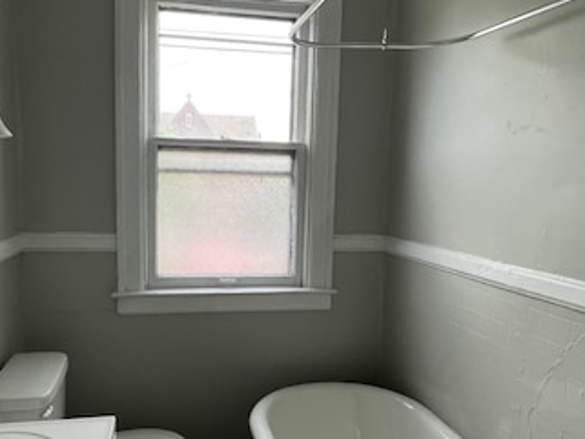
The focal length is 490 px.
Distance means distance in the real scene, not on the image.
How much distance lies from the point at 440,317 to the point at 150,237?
1.25 meters

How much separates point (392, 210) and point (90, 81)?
1.46 metres

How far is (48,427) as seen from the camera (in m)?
1.12

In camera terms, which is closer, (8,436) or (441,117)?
(8,436)

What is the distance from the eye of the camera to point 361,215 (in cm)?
240

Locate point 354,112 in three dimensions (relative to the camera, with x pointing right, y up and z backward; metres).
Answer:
(0.27, 0.50, -2.36)

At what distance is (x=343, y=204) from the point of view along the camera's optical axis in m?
2.38

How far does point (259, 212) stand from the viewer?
2.32 metres

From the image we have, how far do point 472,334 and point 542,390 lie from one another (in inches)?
13.2

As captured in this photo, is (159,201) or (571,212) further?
(159,201)

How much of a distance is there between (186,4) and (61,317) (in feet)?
4.83

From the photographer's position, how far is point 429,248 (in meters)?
2.09

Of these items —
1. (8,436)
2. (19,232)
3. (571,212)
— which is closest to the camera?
(8,436)

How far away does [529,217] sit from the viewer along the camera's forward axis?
1574mm

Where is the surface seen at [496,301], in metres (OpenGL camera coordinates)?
(0.66, -0.27, -1.70)

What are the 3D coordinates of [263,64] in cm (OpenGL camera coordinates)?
(-15, 71, -229)

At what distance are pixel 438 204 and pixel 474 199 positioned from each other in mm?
228

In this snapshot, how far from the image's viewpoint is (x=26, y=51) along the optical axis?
1.94 meters

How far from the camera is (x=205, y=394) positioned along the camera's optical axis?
2201mm

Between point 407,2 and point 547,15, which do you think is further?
point 407,2

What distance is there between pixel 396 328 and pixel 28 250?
65.5 inches

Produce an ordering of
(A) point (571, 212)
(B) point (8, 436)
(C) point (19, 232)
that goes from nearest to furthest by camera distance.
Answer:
(B) point (8, 436)
(A) point (571, 212)
(C) point (19, 232)

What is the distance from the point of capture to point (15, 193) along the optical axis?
74.8 inches
